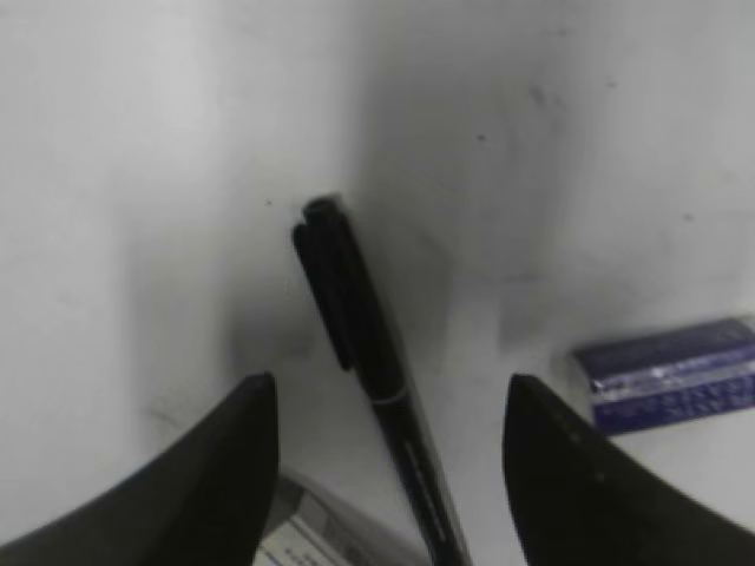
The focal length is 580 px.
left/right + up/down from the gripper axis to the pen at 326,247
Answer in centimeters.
It's 1.5 centimeters left and 3.1 centimeters up in the gripper's frame.

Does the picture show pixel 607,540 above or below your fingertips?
Pixel 607,540 appears below the fingertips in the picture.

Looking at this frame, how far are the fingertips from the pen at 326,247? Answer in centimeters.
Estimated at 4.3 centimeters.

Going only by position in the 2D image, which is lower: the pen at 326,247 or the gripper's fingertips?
The gripper's fingertips are lower in the 2D image.

